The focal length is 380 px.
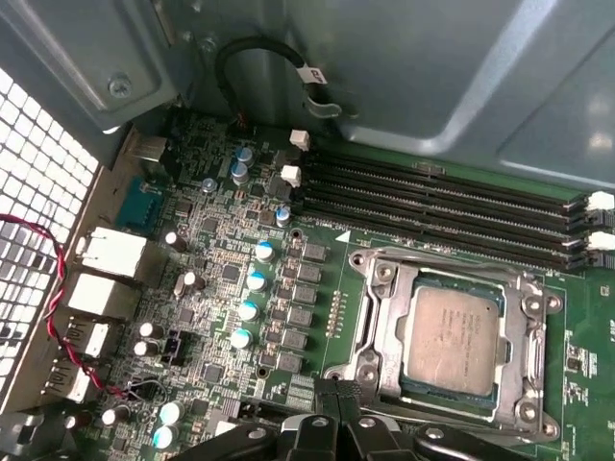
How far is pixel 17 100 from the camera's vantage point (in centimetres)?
11.3

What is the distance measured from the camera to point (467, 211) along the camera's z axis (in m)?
0.19

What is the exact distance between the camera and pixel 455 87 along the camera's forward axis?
0.519ft

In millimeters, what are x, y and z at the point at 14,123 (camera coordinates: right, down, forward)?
(-89, -34, 114)

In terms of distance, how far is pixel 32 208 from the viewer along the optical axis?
0.13 meters

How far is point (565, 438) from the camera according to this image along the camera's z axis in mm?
162

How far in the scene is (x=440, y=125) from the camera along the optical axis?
7.21 inches

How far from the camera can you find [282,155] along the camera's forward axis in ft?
0.65

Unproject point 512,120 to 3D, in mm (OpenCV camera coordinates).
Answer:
(89, -50, 163)

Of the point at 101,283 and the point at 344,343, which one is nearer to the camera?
the point at 101,283

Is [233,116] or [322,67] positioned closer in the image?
[322,67]

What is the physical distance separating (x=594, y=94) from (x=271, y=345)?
0.536 feet

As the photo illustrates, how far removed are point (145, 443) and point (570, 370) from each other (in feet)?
0.62

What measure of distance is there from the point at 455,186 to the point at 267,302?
0.364ft

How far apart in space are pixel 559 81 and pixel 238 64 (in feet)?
0.42

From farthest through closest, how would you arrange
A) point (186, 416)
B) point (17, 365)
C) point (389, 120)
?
point (389, 120) → point (186, 416) → point (17, 365)

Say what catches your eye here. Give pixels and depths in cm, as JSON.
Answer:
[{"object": "cpu cover", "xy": [388, 327], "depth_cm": 16.9}, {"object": "grey case wall", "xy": [432, 78], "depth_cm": 15.6}]

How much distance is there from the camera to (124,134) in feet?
0.56
